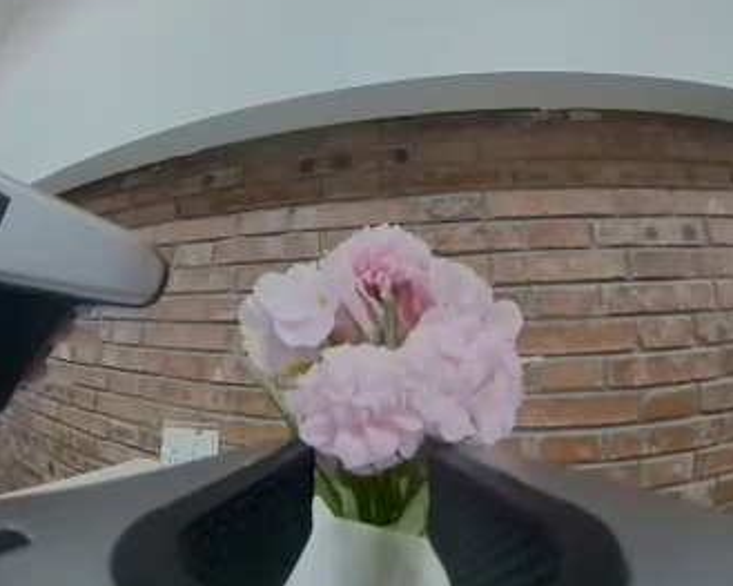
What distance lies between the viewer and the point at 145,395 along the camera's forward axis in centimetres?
64.5

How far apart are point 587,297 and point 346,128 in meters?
0.54

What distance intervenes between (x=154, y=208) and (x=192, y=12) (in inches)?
18.91

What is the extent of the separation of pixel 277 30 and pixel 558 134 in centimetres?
56.1

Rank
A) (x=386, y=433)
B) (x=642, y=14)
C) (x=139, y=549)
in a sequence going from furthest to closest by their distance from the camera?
(x=642, y=14) → (x=386, y=433) → (x=139, y=549)

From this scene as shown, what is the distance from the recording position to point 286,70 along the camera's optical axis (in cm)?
51.0

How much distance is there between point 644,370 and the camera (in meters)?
0.44

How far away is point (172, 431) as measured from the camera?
46.0 centimetres

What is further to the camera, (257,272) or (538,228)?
(257,272)

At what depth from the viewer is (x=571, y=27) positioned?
409 millimetres

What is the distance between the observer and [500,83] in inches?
17.79

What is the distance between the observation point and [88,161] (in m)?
0.64

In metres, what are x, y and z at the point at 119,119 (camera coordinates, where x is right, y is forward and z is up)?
(-0.550, 0.600, 0.380)

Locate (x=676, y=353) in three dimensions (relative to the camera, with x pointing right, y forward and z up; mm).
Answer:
(504, 428, -102)

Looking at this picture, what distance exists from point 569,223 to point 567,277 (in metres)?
0.09

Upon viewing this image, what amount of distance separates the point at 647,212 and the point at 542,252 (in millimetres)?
215

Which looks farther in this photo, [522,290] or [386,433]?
[522,290]

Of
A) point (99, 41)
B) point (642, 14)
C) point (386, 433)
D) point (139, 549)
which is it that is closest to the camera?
point (139, 549)

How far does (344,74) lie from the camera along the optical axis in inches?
19.05

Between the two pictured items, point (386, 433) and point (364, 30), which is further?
point (364, 30)

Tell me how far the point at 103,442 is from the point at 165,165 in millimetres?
689

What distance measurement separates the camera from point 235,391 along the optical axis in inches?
23.51

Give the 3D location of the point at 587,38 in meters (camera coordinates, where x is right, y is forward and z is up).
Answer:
(0.352, 0.401, 0.408)
